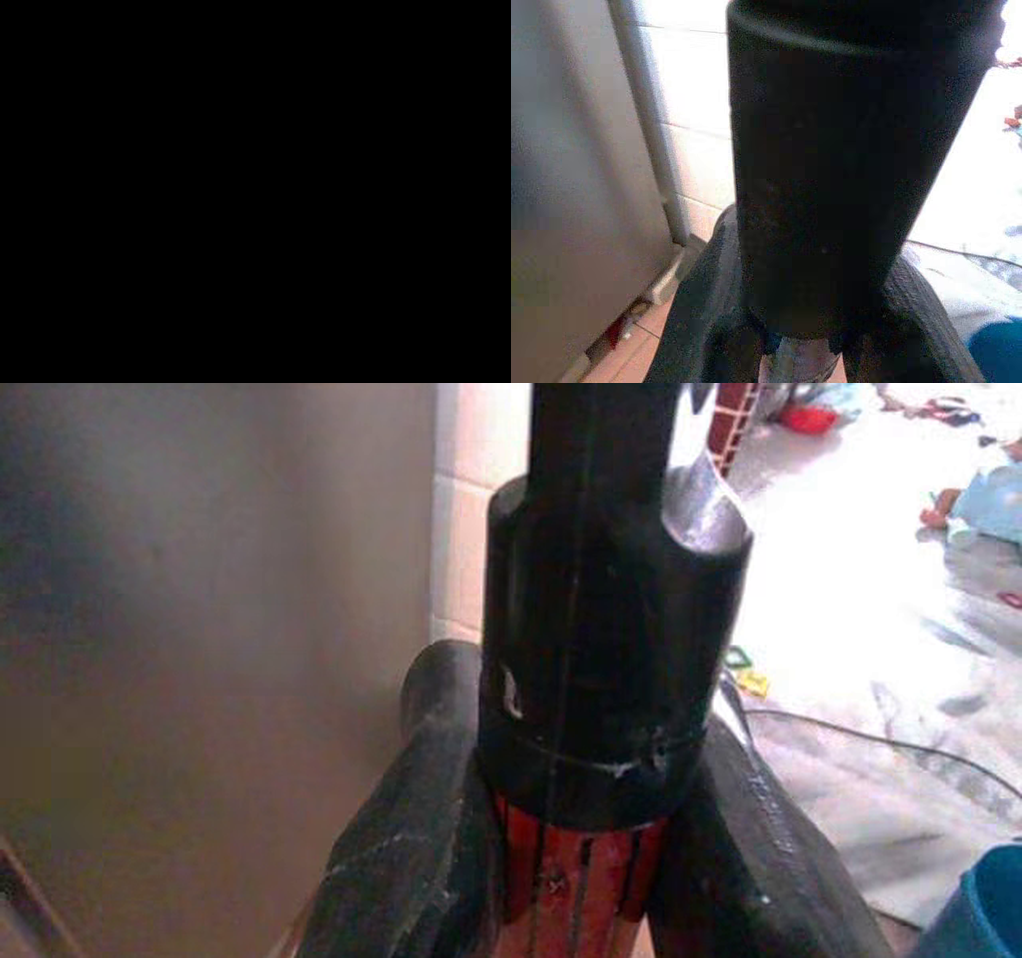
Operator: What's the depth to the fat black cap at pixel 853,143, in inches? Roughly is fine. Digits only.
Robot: 2
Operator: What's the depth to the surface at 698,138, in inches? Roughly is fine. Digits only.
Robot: 31
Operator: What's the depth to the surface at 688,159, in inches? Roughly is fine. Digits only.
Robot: 33
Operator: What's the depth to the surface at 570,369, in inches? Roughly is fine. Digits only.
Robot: 30
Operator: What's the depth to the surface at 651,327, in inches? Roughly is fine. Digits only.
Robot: 35
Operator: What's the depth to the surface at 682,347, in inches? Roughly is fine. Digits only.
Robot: 2
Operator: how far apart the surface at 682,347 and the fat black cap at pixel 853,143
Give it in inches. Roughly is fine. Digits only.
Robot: 2
